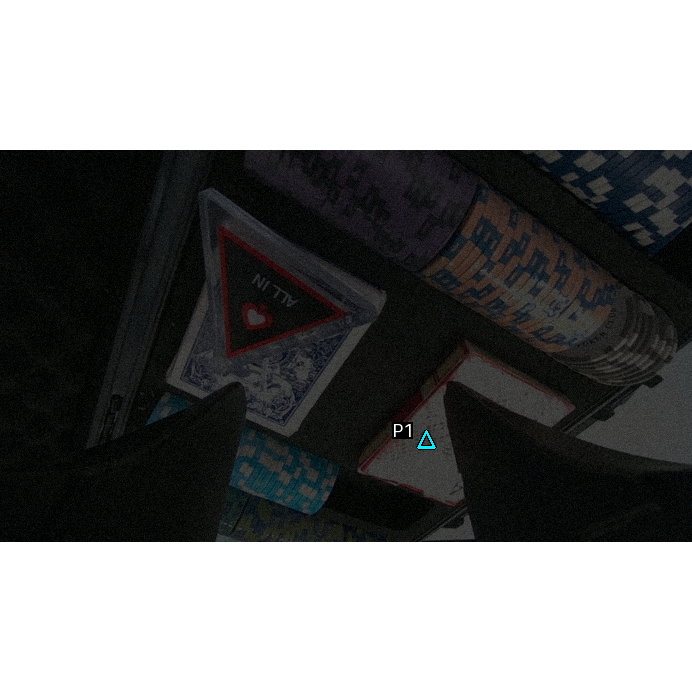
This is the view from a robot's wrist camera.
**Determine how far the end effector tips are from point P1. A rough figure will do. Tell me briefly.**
Estimated at 56 millimetres.

